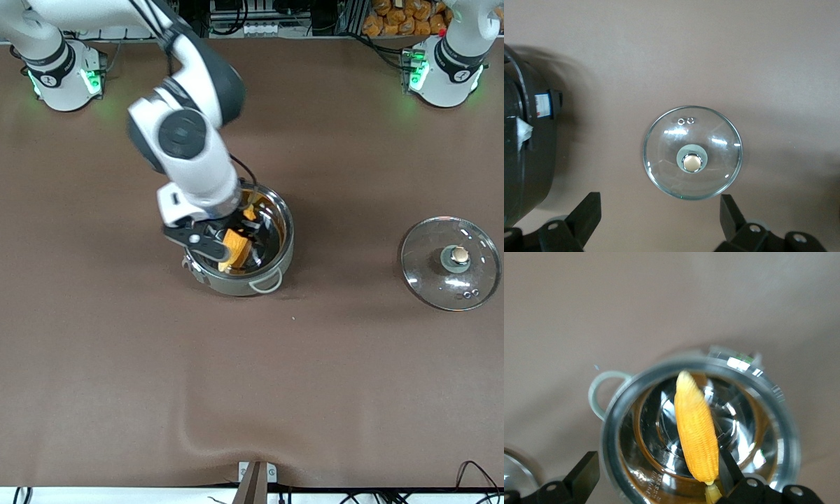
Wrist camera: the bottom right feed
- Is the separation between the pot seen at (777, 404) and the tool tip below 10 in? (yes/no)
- Yes.
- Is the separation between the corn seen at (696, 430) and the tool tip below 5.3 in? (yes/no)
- Yes.
